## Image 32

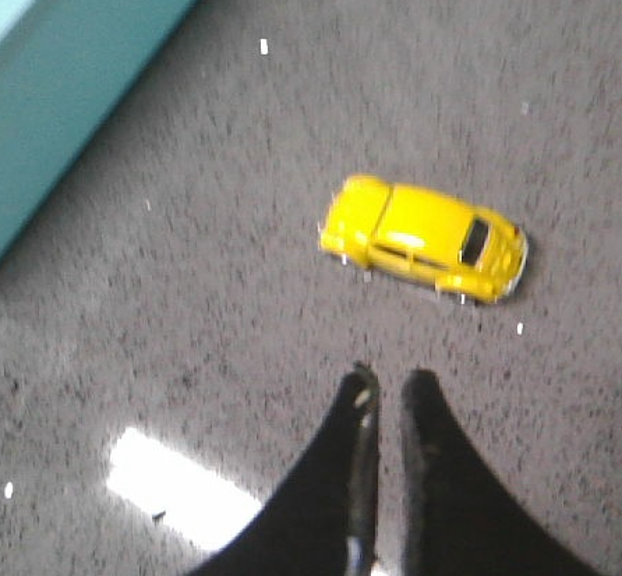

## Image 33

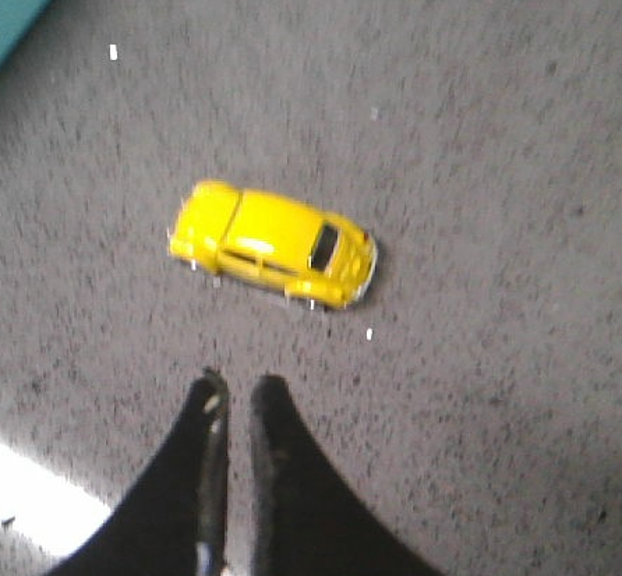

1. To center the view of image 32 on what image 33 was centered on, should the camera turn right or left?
right
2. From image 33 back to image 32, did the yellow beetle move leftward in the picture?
no
